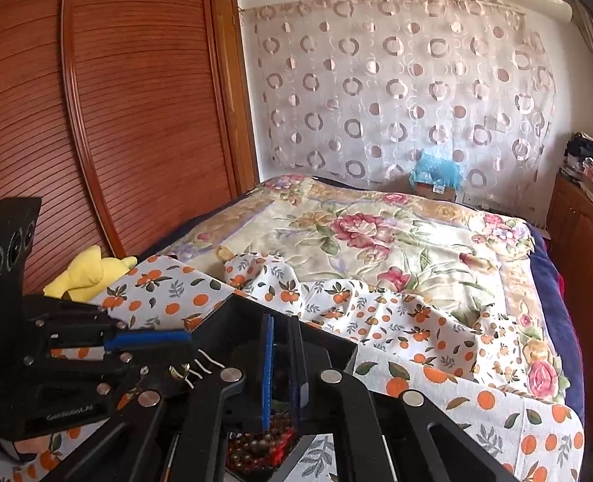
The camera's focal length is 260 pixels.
Which is the more distant of the spot at (218, 252) and the spot at (330, 292)?
the spot at (218, 252)
What is the distance between the camera and the spot at (376, 145)?
1.805 m
Depth check: is the spot at (323, 34) in front of the spot at (210, 153) from the camera's point of view? Reply YES or NO.
NO
Between the spot at (210, 153) and the spot at (218, 252), how far is it?
0.574 m
Camera distance of the spot at (442, 281)?
0.710 m
Compute the depth of the spot at (454, 213) in camera coordinates.
1.044 m
